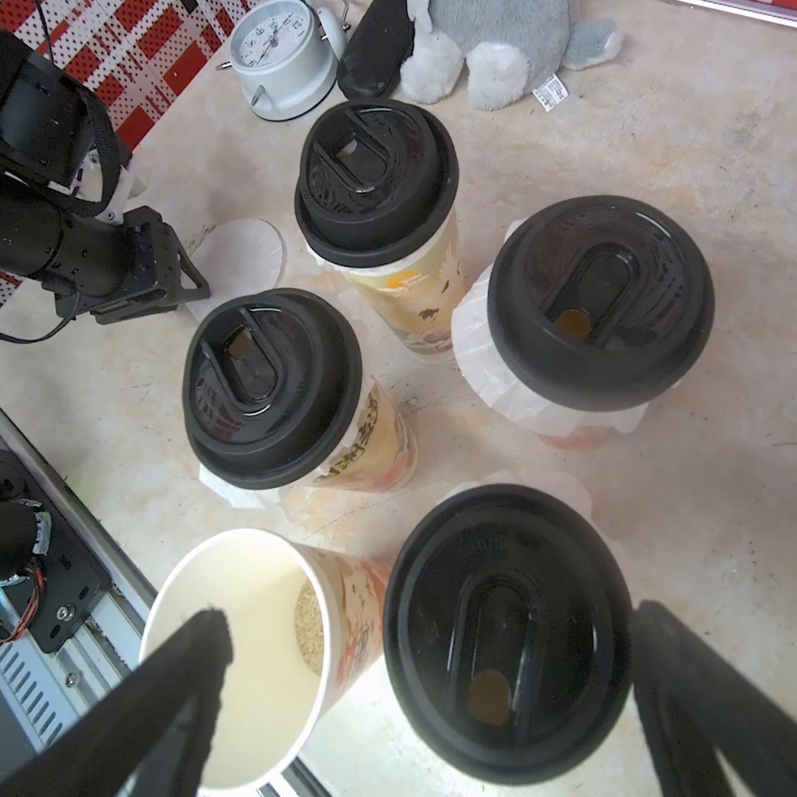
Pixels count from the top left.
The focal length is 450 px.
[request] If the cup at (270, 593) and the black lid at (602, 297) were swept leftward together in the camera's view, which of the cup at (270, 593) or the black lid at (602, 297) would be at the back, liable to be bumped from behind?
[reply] the black lid
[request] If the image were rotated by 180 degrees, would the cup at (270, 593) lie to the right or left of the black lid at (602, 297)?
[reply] right
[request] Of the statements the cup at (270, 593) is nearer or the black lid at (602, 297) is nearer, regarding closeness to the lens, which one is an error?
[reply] the cup is nearer
